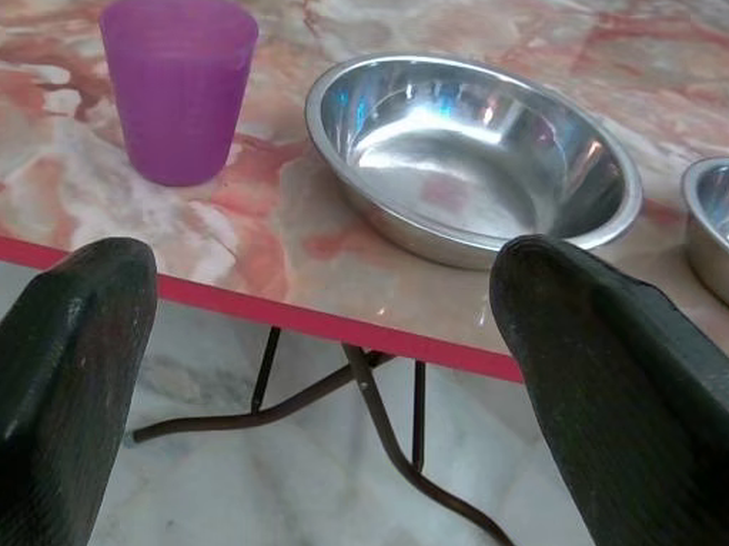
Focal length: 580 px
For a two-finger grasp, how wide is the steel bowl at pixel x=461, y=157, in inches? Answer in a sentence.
Side to side, the width of the steel bowl at pixel x=461, y=157 is about 6.5 inches.

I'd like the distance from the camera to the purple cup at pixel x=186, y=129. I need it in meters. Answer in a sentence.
The purple cup at pixel x=186, y=129 is at a depth of 0.274 meters.

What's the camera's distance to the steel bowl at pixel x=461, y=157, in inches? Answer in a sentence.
The distance from the camera to the steel bowl at pixel x=461, y=157 is 13.6 inches.

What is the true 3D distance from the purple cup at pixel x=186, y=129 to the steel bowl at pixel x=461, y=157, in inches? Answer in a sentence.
Measured in 3D, the distance from the purple cup at pixel x=186, y=129 to the steel bowl at pixel x=461, y=157 is 6.7 inches.

